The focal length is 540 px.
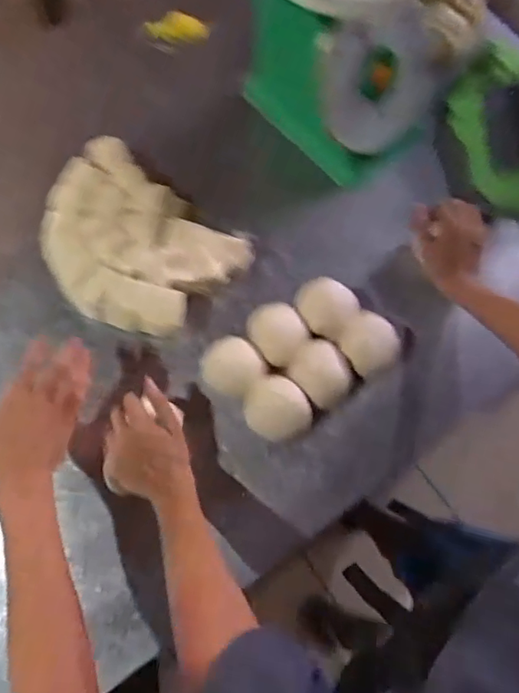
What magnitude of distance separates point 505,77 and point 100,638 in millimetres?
925

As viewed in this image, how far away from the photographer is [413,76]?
0.783 m

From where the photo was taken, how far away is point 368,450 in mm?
730

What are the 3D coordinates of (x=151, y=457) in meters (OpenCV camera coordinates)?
(-0.124, 0.127, 0.619)

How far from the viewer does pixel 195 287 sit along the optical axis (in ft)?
2.329

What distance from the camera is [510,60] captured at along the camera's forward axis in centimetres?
80.9

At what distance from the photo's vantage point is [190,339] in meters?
0.747

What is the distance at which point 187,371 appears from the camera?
0.727 meters

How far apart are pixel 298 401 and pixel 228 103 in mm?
499

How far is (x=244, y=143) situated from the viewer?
0.879 m

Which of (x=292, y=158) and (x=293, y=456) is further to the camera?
(x=292, y=158)

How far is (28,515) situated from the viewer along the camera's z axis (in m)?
0.521

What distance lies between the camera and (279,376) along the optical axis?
674 millimetres

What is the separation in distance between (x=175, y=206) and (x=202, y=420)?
11.68 inches

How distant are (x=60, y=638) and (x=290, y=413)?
1.075 ft

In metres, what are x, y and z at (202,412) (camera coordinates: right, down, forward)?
(-0.075, 0.086, 0.701)

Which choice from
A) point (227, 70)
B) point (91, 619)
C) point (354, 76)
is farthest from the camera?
point (227, 70)

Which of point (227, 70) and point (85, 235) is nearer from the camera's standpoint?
point (85, 235)

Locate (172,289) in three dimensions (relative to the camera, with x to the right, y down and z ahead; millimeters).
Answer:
(-112, -73, 701)

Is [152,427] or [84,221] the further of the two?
[84,221]

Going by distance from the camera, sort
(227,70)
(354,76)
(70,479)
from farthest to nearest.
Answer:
(227,70)
(354,76)
(70,479)

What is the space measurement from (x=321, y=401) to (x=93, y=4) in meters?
1.598

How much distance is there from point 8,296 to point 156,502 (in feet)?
1.161
